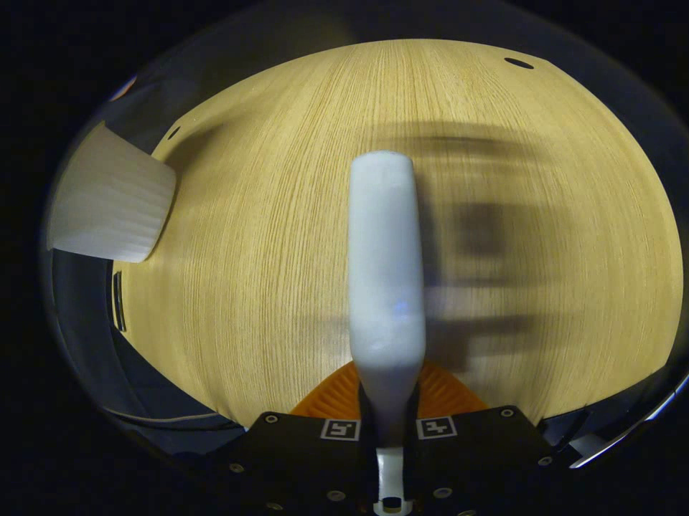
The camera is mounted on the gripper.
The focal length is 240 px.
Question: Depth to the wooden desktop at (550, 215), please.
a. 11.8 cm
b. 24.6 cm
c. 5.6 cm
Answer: a. 11.8 cm

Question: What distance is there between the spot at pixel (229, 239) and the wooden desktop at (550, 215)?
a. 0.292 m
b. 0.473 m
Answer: a. 0.292 m

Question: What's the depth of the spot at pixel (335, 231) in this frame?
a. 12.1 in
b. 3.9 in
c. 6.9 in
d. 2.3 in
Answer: c. 6.9 in

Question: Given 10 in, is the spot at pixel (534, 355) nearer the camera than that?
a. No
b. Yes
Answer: b. Yes

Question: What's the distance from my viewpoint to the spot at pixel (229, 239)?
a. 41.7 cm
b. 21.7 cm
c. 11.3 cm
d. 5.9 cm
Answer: b. 21.7 cm

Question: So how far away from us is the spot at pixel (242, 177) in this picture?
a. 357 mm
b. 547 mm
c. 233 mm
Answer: c. 233 mm

